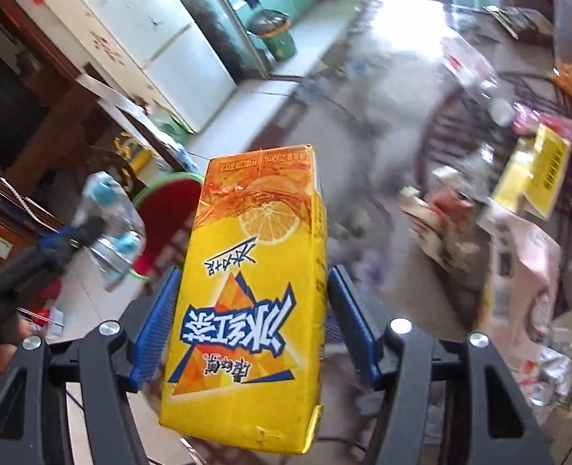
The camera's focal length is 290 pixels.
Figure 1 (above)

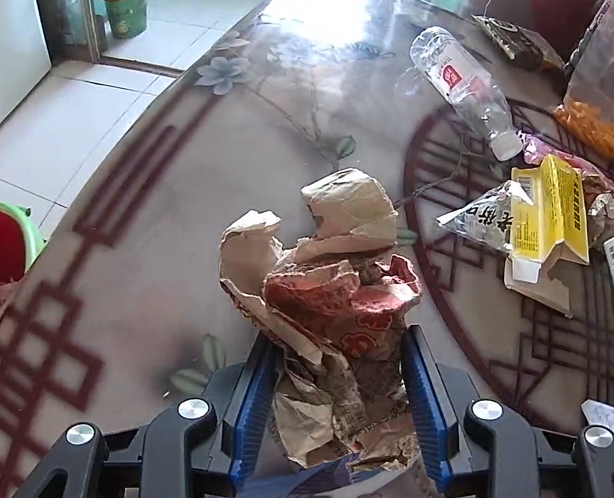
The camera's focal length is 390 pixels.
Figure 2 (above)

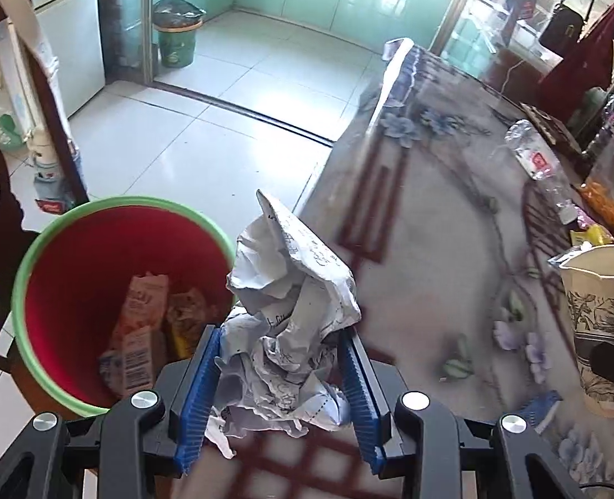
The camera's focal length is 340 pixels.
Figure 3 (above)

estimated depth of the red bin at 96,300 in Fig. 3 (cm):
39.9
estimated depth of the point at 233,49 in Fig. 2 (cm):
38.1
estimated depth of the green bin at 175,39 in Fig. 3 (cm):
148.3
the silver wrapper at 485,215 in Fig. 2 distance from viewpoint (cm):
26.6
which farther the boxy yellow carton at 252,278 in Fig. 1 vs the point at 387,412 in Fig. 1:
boxy yellow carton at 252,278 in Fig. 1
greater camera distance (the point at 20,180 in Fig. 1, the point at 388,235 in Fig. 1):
point at 20,180 in Fig. 1
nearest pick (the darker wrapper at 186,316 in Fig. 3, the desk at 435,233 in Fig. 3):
desk
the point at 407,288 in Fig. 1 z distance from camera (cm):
25.1
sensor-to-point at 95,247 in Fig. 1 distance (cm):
19.6
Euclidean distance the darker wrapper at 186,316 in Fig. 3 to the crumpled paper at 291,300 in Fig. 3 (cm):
37.4
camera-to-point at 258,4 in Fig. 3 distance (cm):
223.2
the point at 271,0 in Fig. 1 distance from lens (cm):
173.1
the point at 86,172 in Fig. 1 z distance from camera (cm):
59.9
